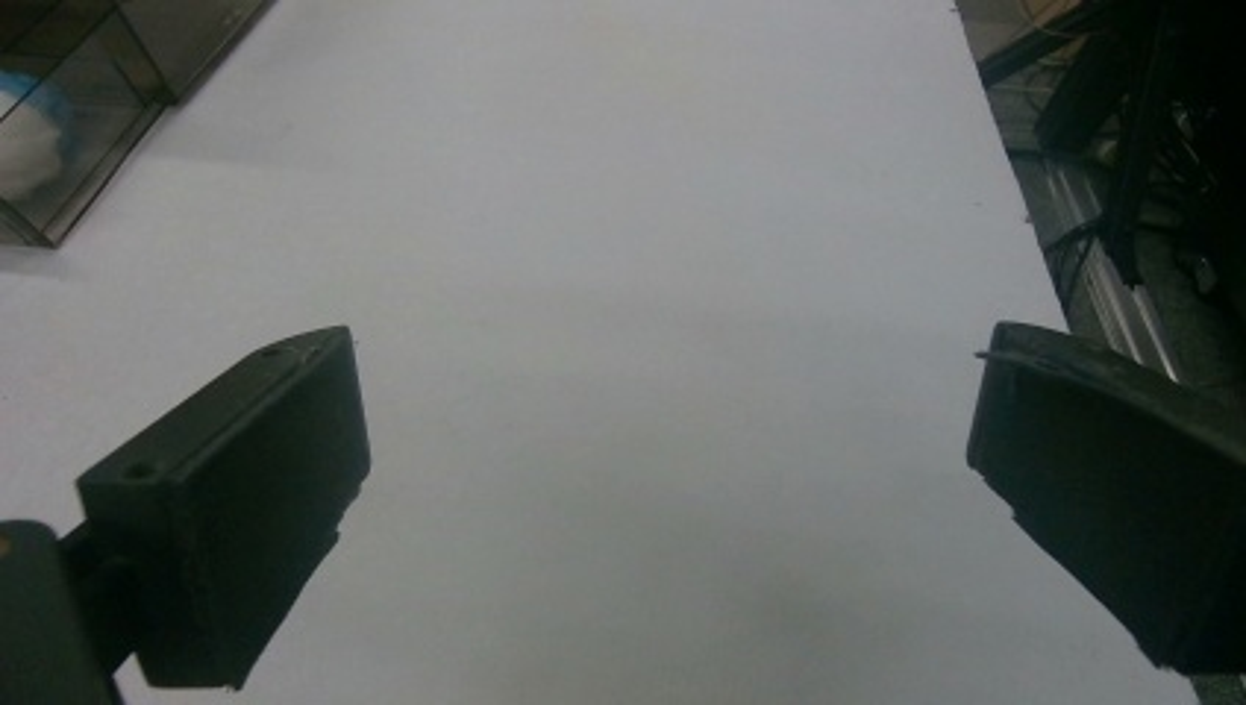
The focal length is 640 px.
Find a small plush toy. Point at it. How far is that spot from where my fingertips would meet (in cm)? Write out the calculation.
Where the fingertips would meet: at (672, 401), depth ≈ 11.2 cm
Small plush toy: at (36, 110), depth ≈ 18.1 cm
Ahead = object depth − fingertip depth = 18.1 − 11.2 = 6.9 cm
Right of the fingertips ≈ -17.6 cm
Down from the fingertips ≈ -7.8 cm
Straight-line distance = √(ahead² + right² + down²) = √(6.9² + (-17.6)² + (-7.8)²) = 20.5 cm
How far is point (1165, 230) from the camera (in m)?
1.088
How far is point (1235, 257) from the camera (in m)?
0.980
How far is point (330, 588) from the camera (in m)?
0.130
